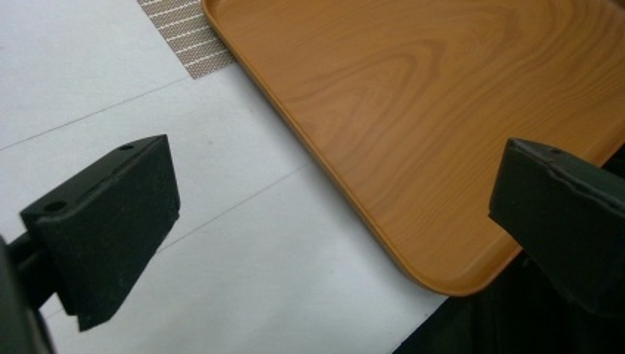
> What's the depth to the surface at (81, 188) (meters)? A rough figure will do.
0.06 meters.
> What's the distance from my viewpoint to the surface at (563, 282) (meters)? A rough figure will do.
0.07 meters.
> Give the range difference of the surface at (183, 52) relative to the surface at (15, 157). Report lengths in meters. A rough figure will do.
0.05 meters.
> In this image, which is closer: the surface at (584, 294) or the surface at (11, 207)?
The surface at (584, 294).
> Determine whether the surface at (432, 182) is positioned at a distance of less than 0.13 meters from the camera.
No.
> Work out how far the surface at (11, 207) is from the surface at (183, 52). Report lengths in meters. A rough figure will do.
0.13 meters.
